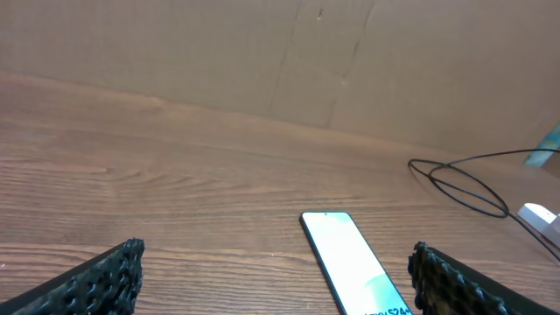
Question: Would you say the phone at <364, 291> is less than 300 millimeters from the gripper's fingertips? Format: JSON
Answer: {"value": true}

